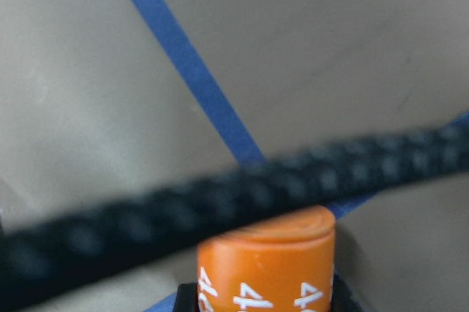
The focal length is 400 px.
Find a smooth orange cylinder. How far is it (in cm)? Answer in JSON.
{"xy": [265, 272], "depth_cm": 11.5}
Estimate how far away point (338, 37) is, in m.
0.156
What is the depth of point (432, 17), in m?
0.156
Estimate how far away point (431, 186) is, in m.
0.166
